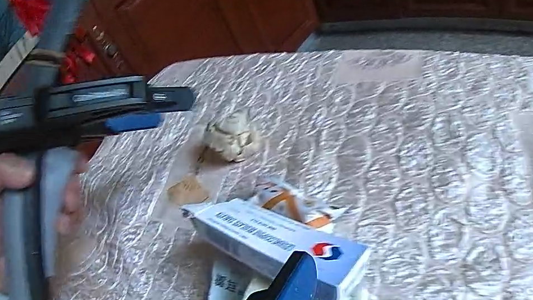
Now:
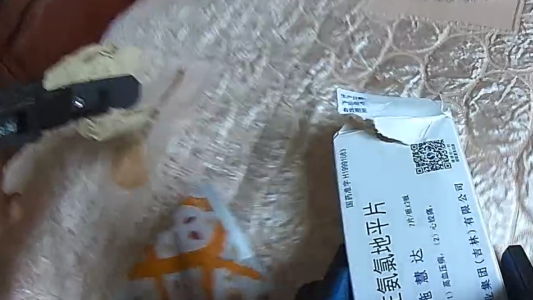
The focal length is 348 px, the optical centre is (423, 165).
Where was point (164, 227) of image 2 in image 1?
hidden
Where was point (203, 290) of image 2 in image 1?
hidden
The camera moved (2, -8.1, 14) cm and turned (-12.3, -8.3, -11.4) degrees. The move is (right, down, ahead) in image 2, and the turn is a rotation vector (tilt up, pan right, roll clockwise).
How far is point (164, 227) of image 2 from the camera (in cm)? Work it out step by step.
In image 1: hidden, so can't triangulate
Estimated depth ≈ 14.7 cm
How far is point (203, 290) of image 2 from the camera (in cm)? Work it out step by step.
In image 1: hidden, so can't triangulate
Estimated depth ≈ 12.5 cm
